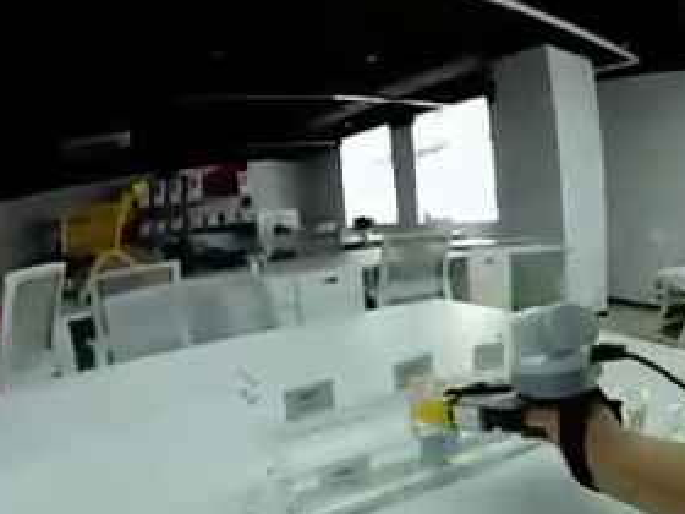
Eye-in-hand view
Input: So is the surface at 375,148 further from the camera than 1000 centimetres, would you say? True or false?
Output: false
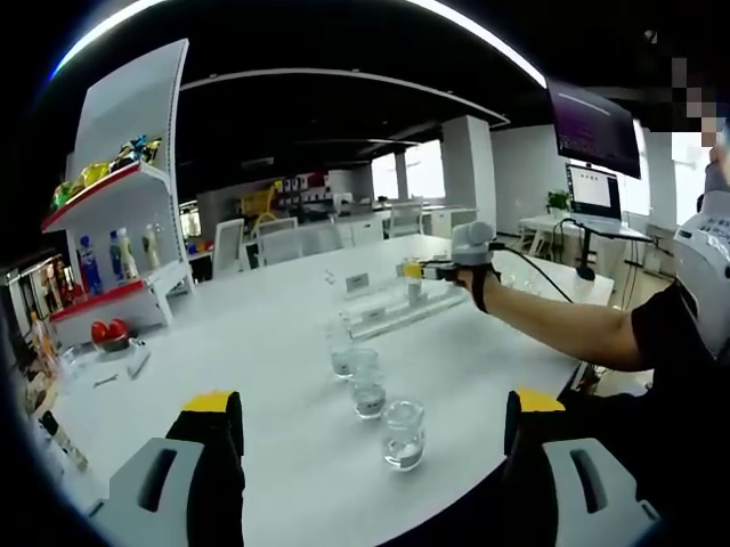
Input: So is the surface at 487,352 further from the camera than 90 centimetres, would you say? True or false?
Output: false
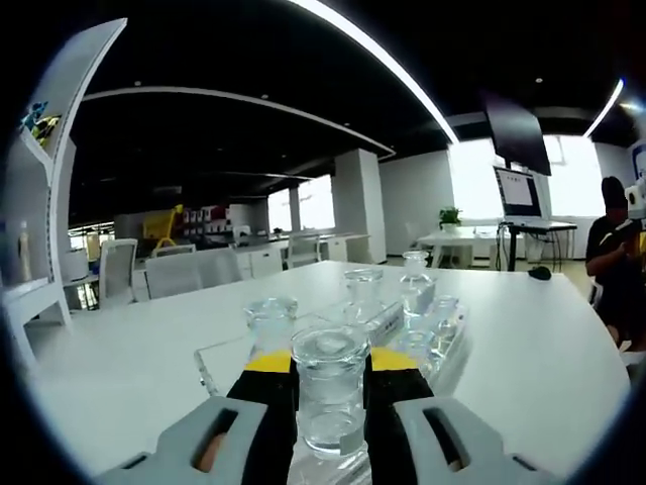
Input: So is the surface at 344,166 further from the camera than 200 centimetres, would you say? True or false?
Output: true
